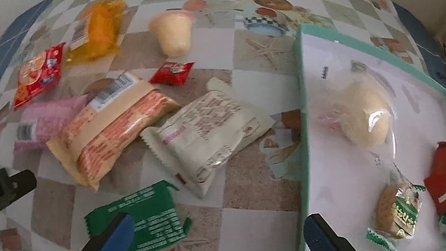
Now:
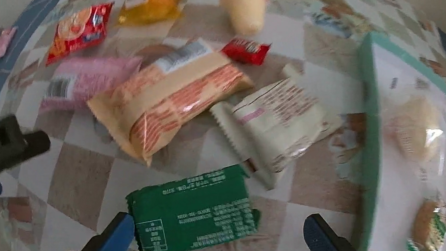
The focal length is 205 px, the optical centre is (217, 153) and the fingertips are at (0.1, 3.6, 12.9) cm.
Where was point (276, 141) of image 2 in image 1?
[196, 155]
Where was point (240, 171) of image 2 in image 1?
[167, 185]
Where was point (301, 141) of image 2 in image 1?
[221, 151]
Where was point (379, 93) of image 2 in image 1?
[306, 86]
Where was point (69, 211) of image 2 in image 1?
[48, 235]
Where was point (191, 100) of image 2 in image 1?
[120, 131]
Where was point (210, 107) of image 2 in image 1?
[140, 133]
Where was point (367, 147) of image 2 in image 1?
[302, 143]
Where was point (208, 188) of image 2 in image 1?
[141, 203]
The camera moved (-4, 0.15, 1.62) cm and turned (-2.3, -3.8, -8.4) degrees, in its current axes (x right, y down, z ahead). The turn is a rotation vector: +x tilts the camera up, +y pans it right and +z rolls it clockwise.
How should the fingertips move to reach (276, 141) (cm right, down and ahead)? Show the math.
Same point in image 1: (196, 155)
Lens distortion: small
Corrected for the turn = (196, 155) rotated by (2.3, 3.8, 8.4) degrees = (210, 145)
Parallax in x = 210 - 276 = -66 px
Pixels from centre = 210 - 217 = -7 px
Depth = (focal length × move right - pixels from centre × move ahead) / parallax = (205 × (-4) - (-7) × 1.62) / (-66) = (-820 - (-11.34)) / (-66) = -808.66 / (-66) = 12.3 cm
Right of the camera ≈ 3.7 cm
Down from the camera ≈ -0.8 cm
From the fingertips = (right, down, depth) - fingertips = (3.7, -0.8, 12.3) - (0.1, 3.6, 12.9) = (3.6, -4.4, -0.6) cm
Would closing now pinch that exact spot? no
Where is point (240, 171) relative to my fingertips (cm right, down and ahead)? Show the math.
Same point in image 1: (167, 185)
Lens distortion: small
Corrected for the turn = (167, 185) rotated by (2.3, 3.8, 8.4) degrees = (178, 170)
Parallax in x = 178 - 240 = -62 px
Pixels from centre = 178 - 217 = -39 px
Depth = (focal length × move right - pixels from centre × move ahead) / parallax = (205 × (-4) - (-39) × 1.62) / (-62) = (-820 - (-63.18)) / (-62) = -756.82 / (-62) = 12.2 cm
Right of the camera = (x - centre x) × depth / focal length = (240 - 217) × 12.2 / 205 = 1.4 cm
Down from the camera = (y - centre y) × depth / focal length = (171 - 153) × 12.2 / 205 = 1.1 cm
From the fingertips = (right, down, depth) - fingertips = (1.4, 1.1, 12.2) - (0.1, 3.6, 12.9) = (1.3, -2.5, -0.7) cm
Would closing now pinch that exact spot? no
